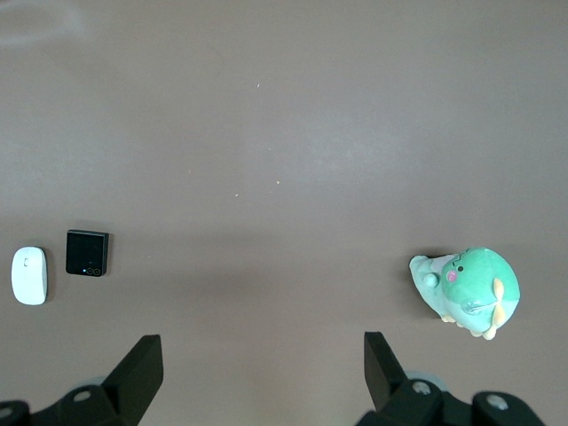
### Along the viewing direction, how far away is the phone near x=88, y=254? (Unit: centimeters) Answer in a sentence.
Its depth is about 64.0 cm.

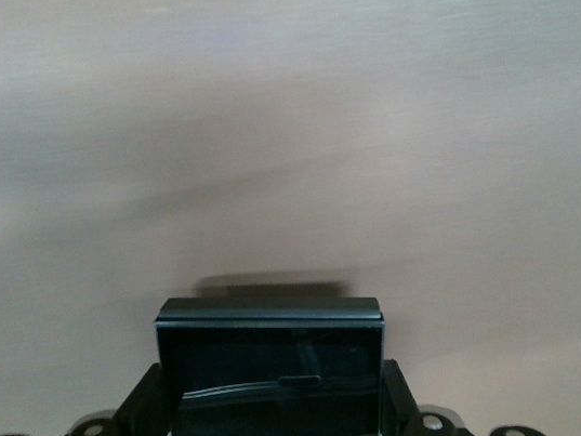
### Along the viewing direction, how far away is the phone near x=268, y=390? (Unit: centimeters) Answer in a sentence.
Its depth is about 12.7 cm.

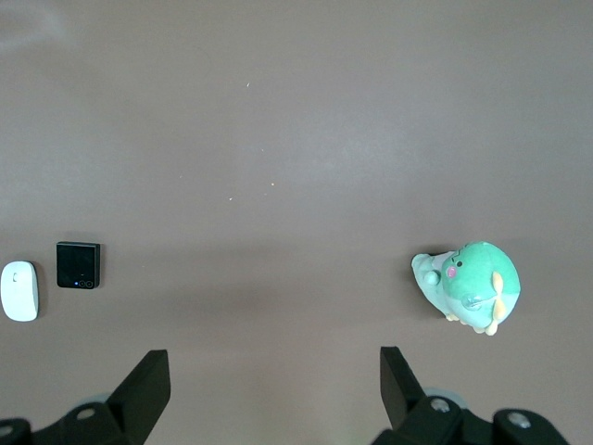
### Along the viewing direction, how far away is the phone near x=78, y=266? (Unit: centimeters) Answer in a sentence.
Its depth is about 64.6 cm.

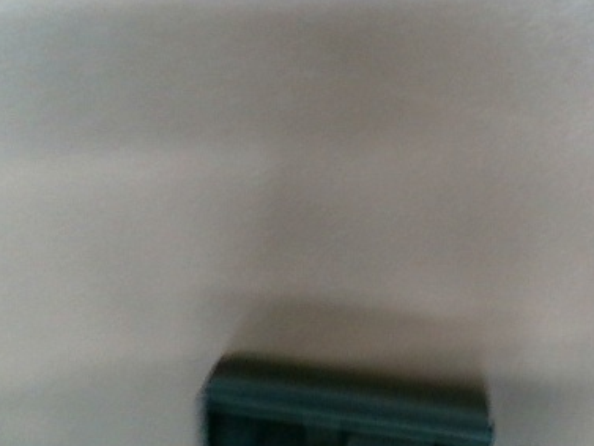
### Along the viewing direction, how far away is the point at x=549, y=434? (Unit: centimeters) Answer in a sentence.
Its depth is about 15.4 cm.

